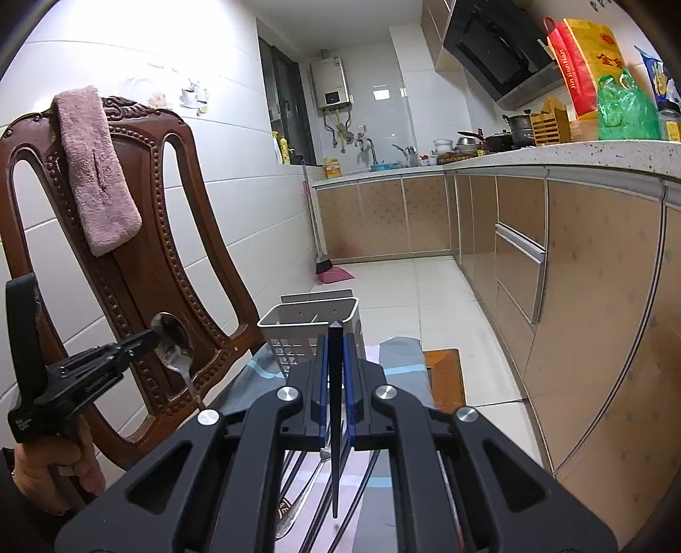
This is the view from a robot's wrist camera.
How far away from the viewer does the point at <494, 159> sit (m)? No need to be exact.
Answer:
0.8
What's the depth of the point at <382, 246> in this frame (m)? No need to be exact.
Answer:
2.3
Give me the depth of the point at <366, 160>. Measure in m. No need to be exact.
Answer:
2.5
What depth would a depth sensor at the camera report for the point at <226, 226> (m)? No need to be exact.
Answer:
1.1
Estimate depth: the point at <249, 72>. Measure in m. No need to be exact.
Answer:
1.2
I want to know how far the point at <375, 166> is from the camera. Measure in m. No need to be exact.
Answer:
2.2
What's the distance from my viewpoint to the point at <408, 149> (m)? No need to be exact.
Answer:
2.1
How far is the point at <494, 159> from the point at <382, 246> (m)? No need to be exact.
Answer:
1.6
